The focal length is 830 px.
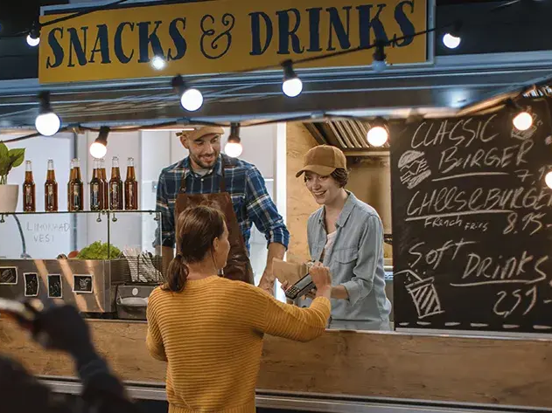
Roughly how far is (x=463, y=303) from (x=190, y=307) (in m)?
1.65

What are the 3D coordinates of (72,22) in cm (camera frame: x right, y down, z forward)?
(-127, -115, 516)

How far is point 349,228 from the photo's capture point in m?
4.52

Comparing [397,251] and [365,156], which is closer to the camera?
[397,251]

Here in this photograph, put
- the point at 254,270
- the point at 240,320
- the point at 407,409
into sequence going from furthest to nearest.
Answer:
the point at 254,270 → the point at 407,409 → the point at 240,320

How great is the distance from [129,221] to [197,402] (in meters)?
1.65

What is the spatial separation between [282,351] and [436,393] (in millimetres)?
849

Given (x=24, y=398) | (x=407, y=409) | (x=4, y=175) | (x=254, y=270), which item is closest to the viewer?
(x=24, y=398)

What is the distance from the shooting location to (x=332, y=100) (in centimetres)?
460

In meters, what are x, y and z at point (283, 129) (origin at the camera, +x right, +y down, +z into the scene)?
(0.07, -0.66, 7.12)

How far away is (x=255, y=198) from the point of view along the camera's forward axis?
16.3 feet

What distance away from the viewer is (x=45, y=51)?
521 centimetres

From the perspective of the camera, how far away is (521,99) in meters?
4.19

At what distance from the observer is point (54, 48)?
5.18m

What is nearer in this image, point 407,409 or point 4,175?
point 407,409

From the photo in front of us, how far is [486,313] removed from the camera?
4272 mm

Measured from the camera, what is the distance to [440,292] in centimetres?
435

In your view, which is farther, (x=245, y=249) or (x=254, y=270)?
(x=254, y=270)

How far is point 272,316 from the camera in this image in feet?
11.1

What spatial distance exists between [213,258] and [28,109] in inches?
91.7

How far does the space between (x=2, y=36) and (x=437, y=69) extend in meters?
2.69

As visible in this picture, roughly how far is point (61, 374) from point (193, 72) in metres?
1.98

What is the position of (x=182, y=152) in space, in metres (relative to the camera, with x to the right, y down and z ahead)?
(-0.91, -0.52, 8.02)
